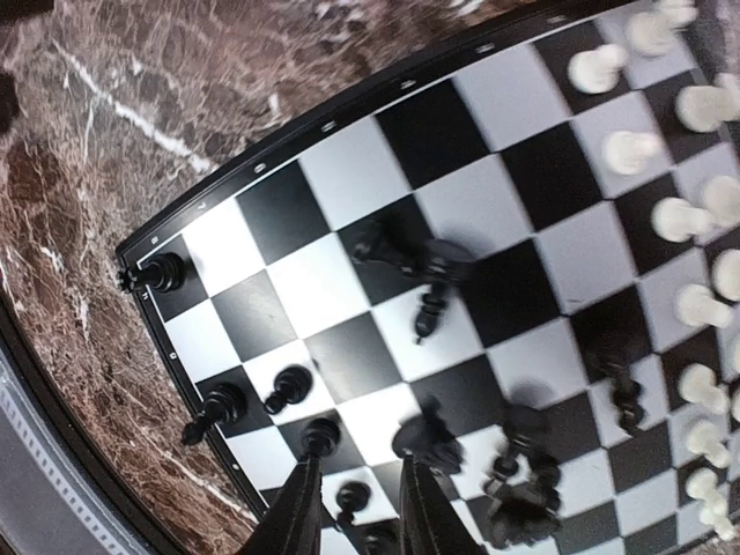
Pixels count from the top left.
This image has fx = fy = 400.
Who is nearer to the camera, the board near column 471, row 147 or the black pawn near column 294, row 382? The board.
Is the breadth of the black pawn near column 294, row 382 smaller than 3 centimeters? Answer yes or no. Yes.
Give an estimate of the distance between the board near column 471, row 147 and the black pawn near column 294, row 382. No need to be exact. Approximately 0.11 meters.
